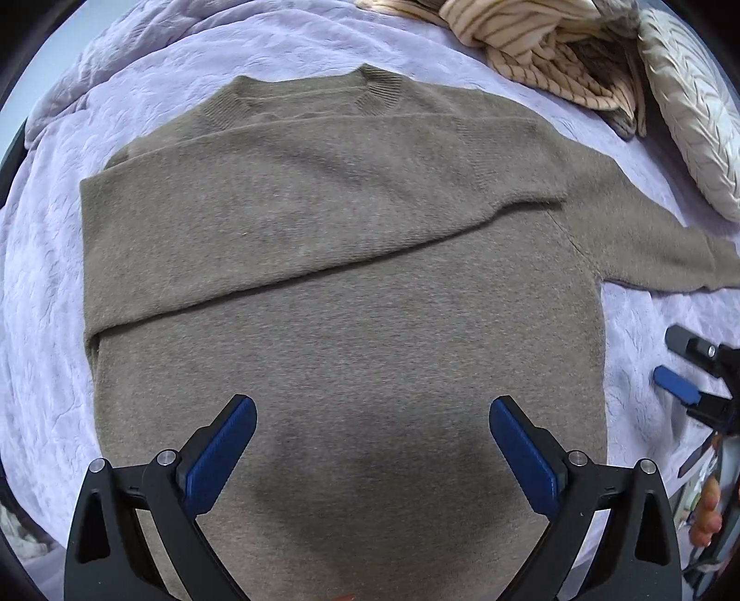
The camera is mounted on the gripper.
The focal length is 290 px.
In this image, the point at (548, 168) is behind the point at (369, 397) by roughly 34 millimetres.
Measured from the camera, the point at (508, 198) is 180 millimetres away.
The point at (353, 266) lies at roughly 168 millimetres from the camera.
